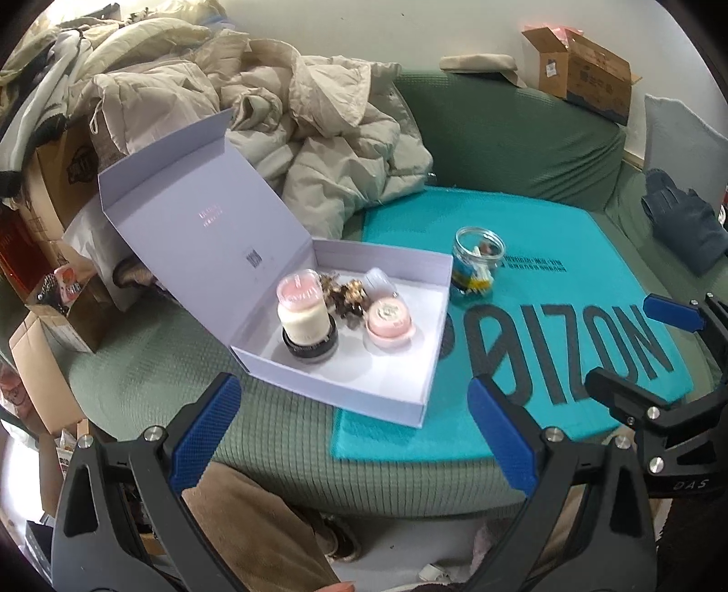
How wide do my fingers need to spread to hold the pink lid @ (299, 290)? (in inches) Format: JSON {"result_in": 1.9}
Report the depth value at the pink lid @ (299, 290). (in inches) Format: JSON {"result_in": 11.4}
